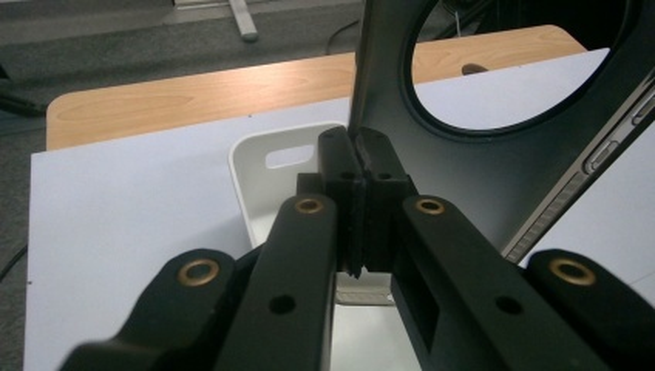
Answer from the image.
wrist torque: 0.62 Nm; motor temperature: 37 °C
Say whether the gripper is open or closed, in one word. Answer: Closed
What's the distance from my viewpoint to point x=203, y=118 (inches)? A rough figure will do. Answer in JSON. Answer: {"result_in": 15}
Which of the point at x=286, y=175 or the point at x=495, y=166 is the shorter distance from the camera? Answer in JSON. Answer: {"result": "point at x=495, y=166"}
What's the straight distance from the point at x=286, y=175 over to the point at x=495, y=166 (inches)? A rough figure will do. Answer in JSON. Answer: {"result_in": 7}
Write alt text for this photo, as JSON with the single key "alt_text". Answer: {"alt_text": "A black robot gripper above a table, with a white plastic container behind it and a dark panel with a large round opening on the right."}
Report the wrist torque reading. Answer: 0.62 Nm
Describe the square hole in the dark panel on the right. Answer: The hole in the dark panel is round, not square.
